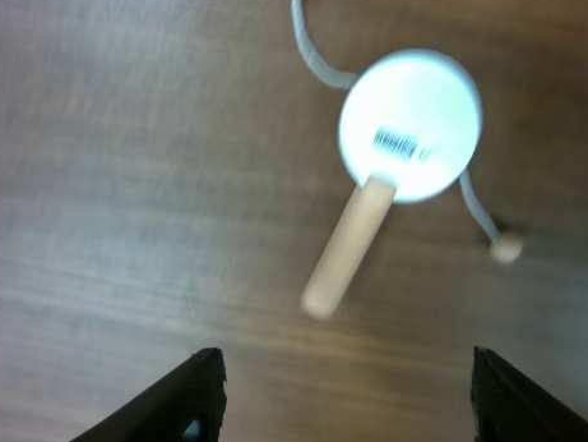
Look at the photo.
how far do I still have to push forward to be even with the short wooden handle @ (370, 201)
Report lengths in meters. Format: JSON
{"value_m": 0.068}
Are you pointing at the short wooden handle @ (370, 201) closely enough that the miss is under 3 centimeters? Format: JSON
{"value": true}
